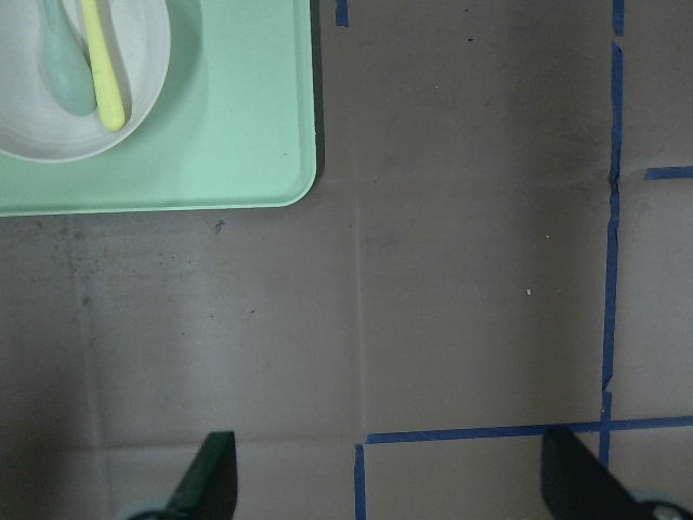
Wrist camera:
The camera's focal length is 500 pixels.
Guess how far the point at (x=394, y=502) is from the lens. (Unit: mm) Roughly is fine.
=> 487
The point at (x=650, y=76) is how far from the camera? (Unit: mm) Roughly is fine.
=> 437
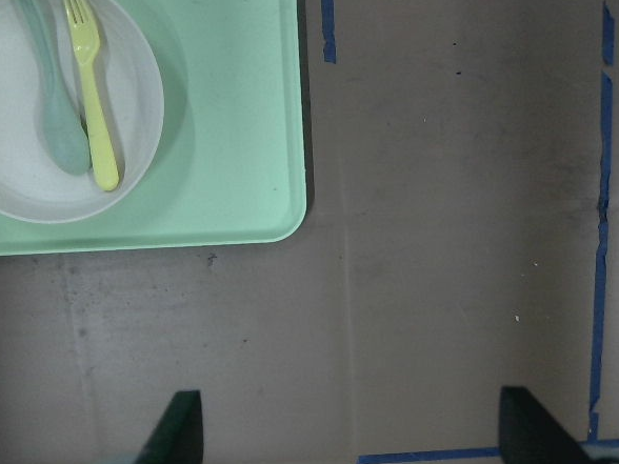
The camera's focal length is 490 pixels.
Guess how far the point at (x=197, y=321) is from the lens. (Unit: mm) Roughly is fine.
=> 449
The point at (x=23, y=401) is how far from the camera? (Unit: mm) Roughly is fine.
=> 464
